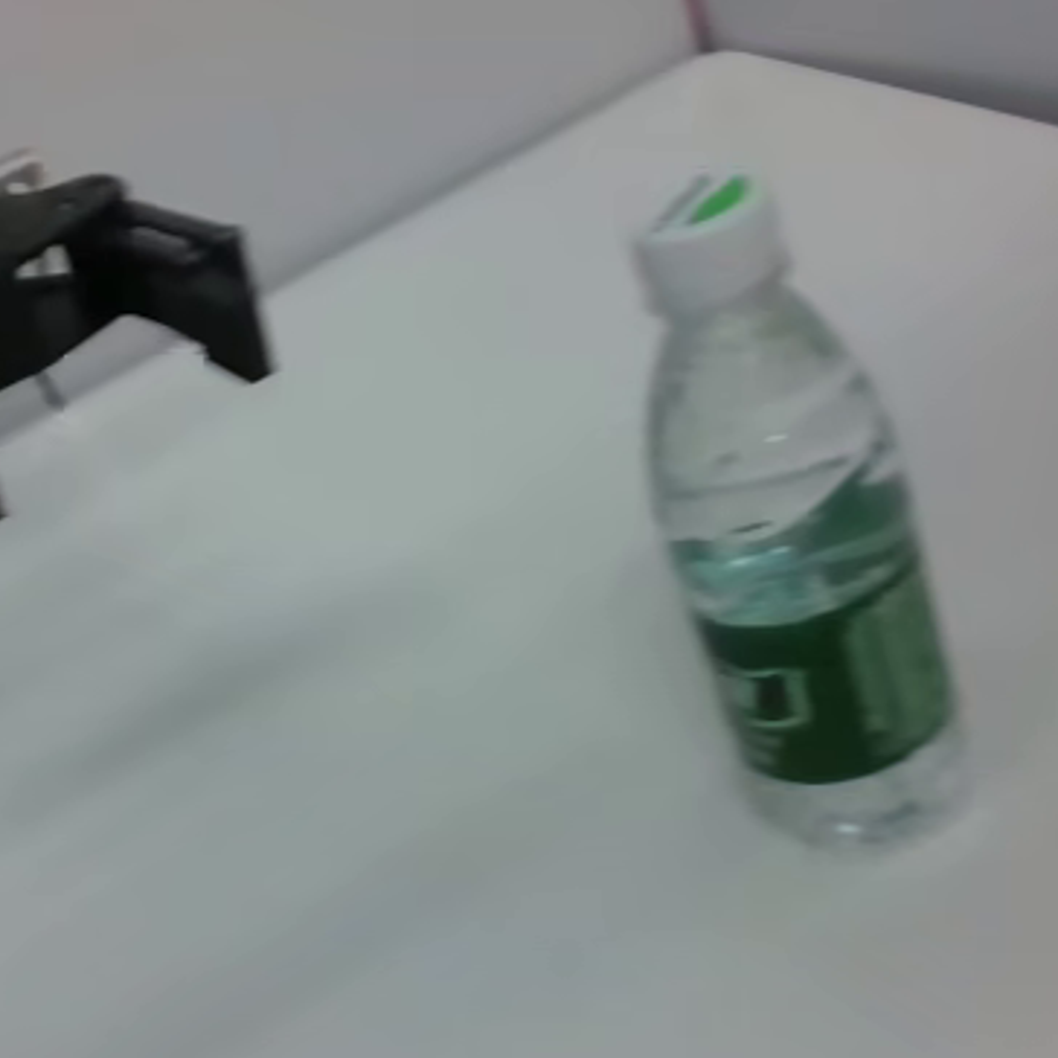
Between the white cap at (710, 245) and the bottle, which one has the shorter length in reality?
The white cap.
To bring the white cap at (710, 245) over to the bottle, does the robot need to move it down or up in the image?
Down.
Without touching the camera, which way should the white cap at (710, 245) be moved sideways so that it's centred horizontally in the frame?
Left.
